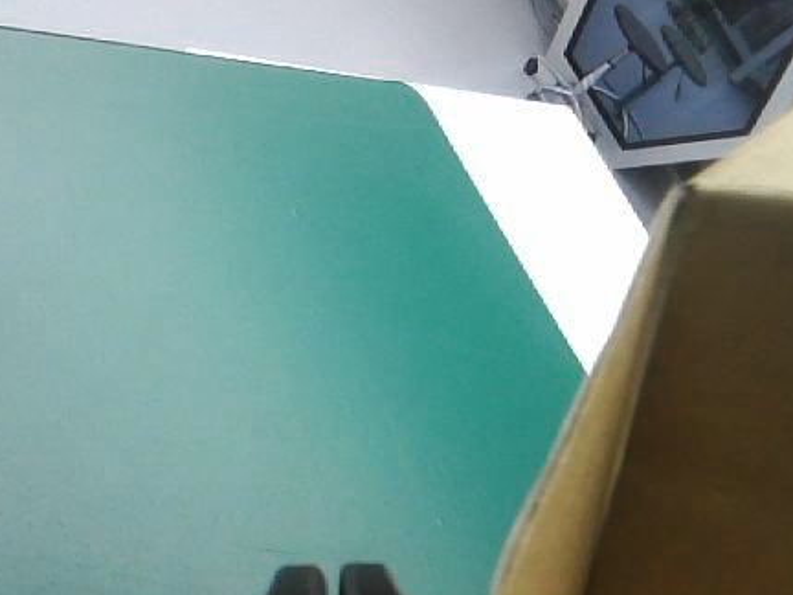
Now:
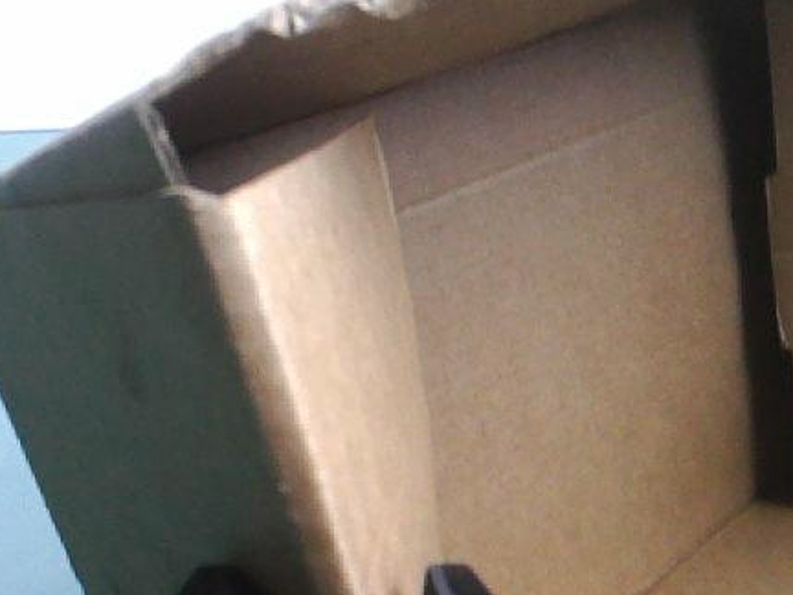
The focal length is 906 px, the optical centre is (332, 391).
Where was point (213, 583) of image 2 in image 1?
on the gripper
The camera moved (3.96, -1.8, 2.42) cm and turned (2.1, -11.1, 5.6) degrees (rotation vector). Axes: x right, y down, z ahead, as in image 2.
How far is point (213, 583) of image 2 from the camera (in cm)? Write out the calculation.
Match in image 1: it moves with the camera, so can't triangulate
Depth ≈ 10.8 cm
